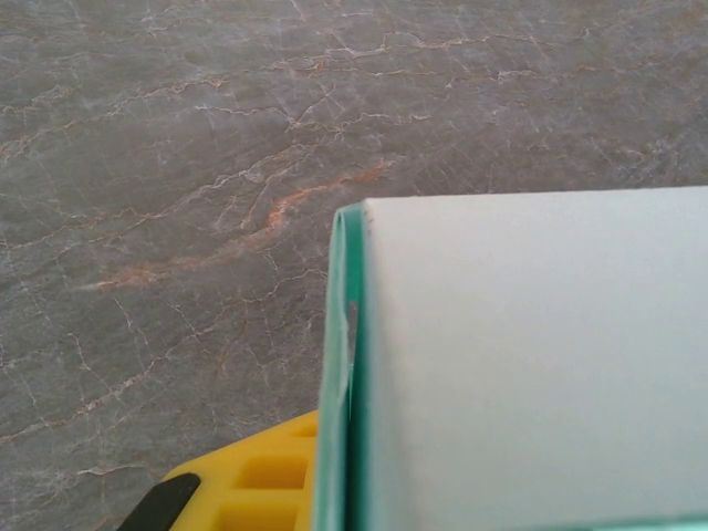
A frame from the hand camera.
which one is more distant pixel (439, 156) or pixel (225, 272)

Pixel (439, 156)

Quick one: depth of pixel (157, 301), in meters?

0.204 m

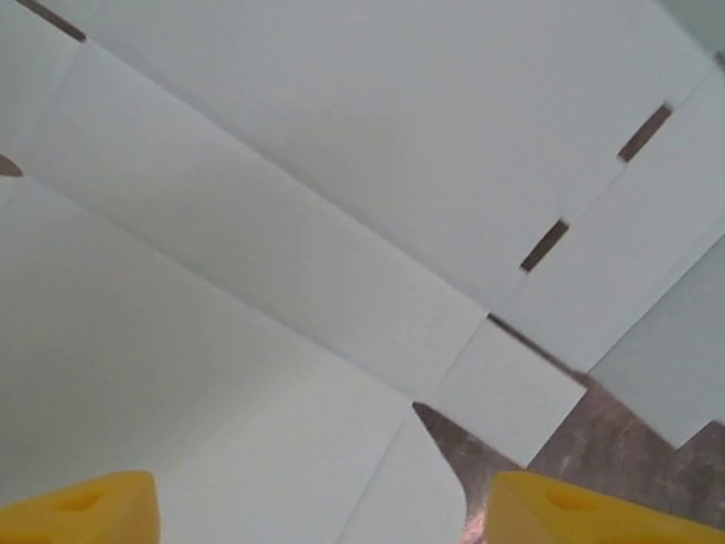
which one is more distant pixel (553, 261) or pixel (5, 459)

Pixel (553, 261)

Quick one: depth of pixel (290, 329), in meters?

0.192 m

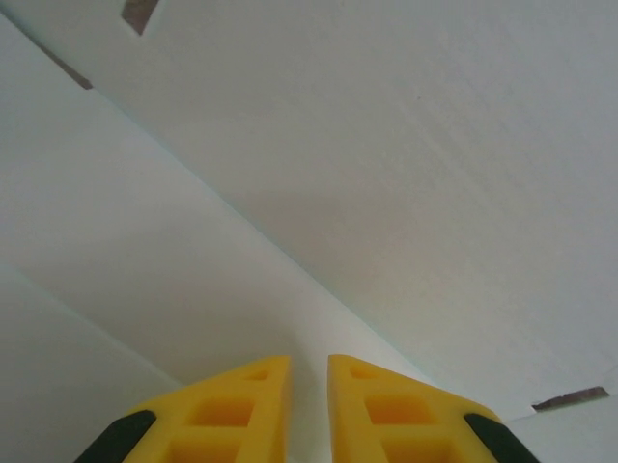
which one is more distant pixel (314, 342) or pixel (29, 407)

Pixel (314, 342)

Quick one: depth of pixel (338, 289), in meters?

0.105 m

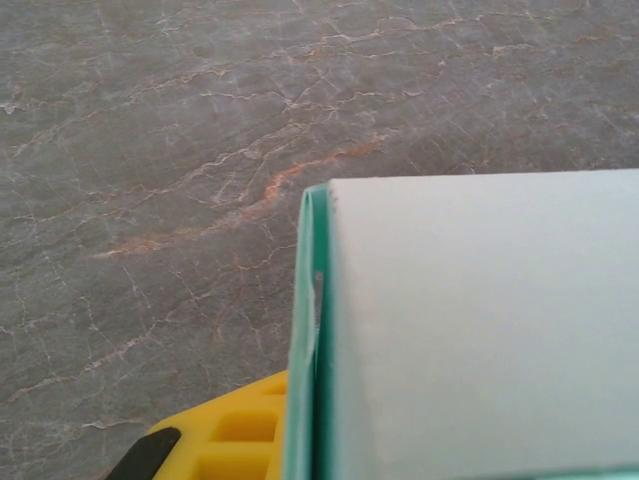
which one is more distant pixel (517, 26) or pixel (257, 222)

Pixel (517, 26)

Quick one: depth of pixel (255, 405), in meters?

0.071 m

